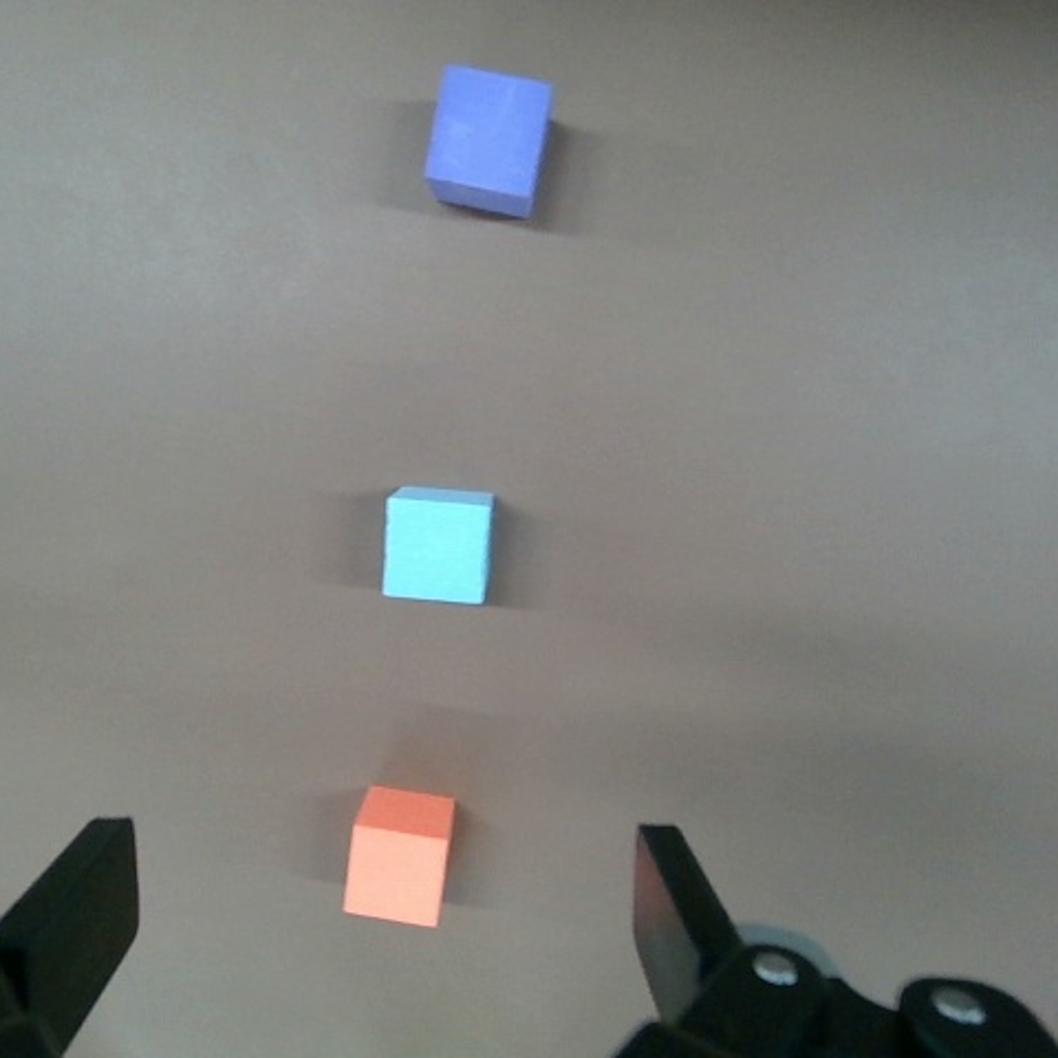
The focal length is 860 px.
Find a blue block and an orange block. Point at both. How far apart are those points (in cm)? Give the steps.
Blue block: pixel (492, 115), depth ≈ 46.3 cm
Orange block: pixel (397, 854), depth ≈ 54.8 cm
Offset in the image plane ≈ 43.8 cm
Depth offset = 54.8 - 46.3 = 8.5 cm
Straight-line distance = √(offset in the image plane² + depth offset²) = √(43.8² + 8.5²) = 44.6 cm
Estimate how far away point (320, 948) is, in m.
0.628
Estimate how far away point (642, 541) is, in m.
0.557
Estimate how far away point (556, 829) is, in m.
0.597
